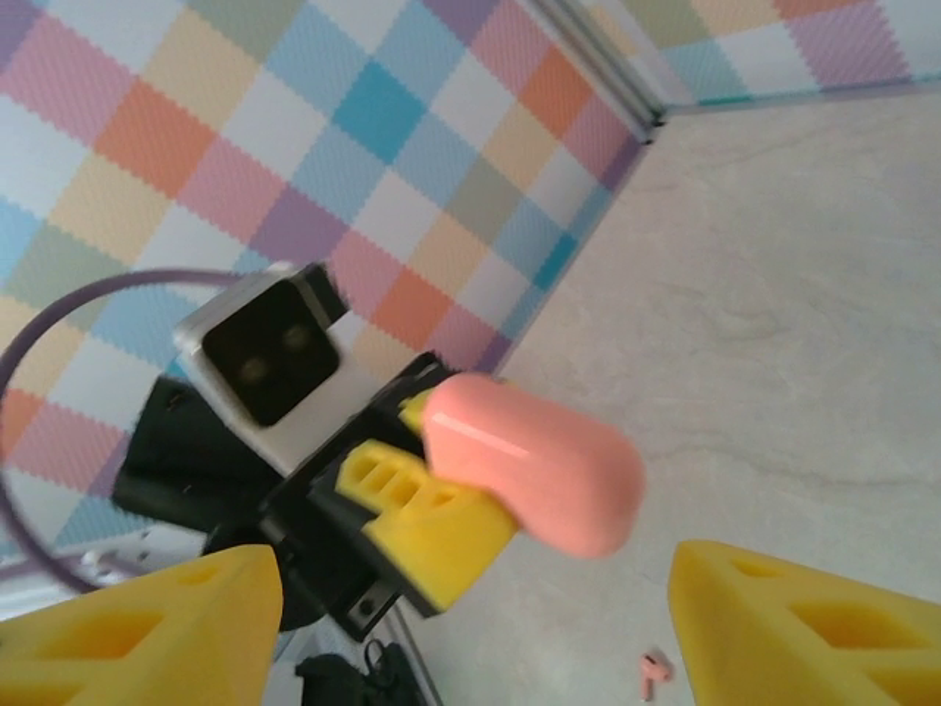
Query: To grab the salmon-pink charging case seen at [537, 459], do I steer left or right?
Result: Right, I think.
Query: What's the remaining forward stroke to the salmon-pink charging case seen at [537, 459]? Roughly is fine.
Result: Around 0.04 meters to go.
